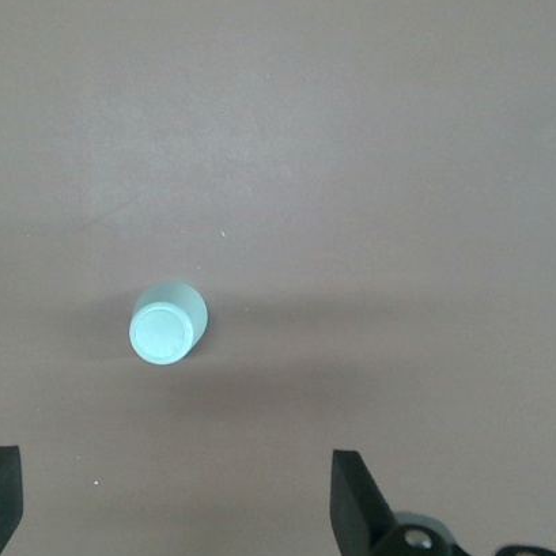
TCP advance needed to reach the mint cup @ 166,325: 29 centimeters
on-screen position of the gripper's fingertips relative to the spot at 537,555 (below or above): above
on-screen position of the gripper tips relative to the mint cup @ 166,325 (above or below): below
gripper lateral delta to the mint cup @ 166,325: 3 centimeters left
